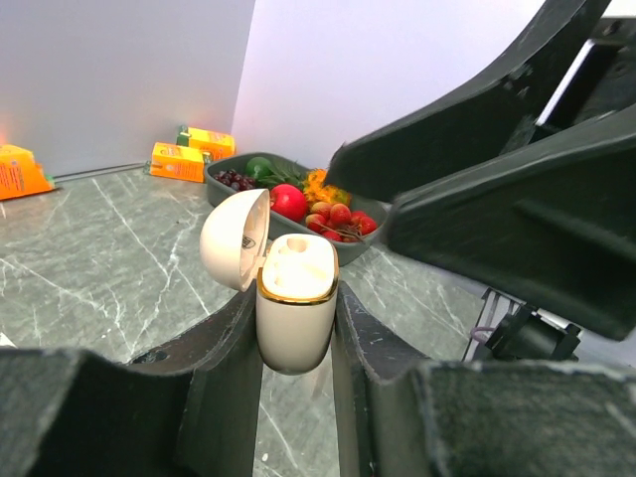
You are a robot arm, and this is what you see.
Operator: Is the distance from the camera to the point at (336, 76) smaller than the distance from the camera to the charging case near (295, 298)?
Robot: no
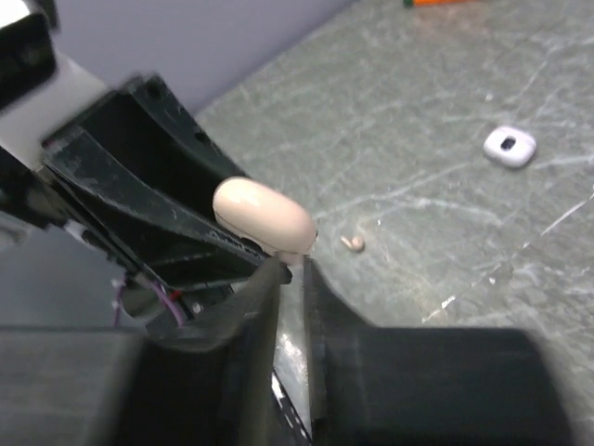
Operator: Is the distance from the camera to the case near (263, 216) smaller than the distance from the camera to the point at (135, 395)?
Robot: no
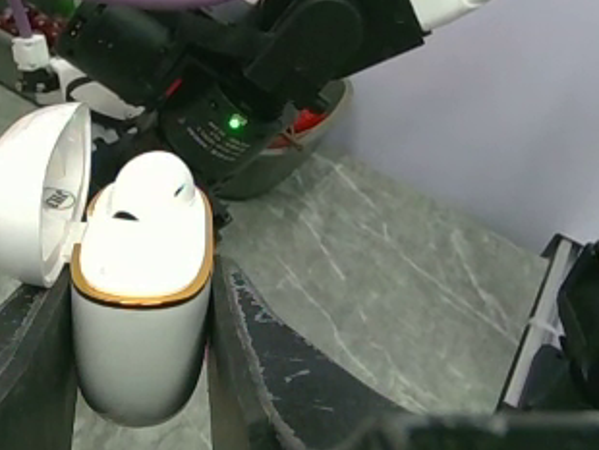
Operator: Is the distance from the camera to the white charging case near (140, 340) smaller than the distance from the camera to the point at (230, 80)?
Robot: yes
